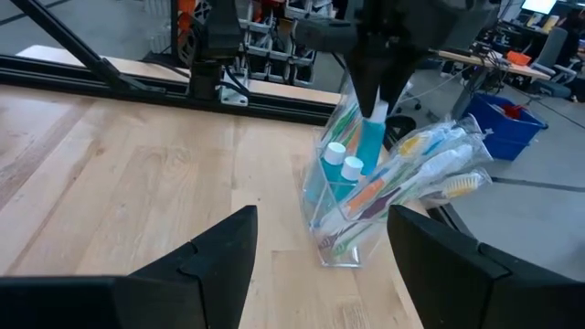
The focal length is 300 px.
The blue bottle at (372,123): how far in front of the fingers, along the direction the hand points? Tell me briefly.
9.0 inches forward.
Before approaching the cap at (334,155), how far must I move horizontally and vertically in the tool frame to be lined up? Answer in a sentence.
Shift 1.5 inches right and 2.3 inches down.
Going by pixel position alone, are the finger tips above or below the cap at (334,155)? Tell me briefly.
In the camera image, the finger tips are below the cap at (334,155).
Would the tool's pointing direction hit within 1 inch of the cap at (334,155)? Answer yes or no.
no
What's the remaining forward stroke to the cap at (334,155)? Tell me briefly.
9.6 inches from the fingertips.
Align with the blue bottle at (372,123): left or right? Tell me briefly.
Easy: right.
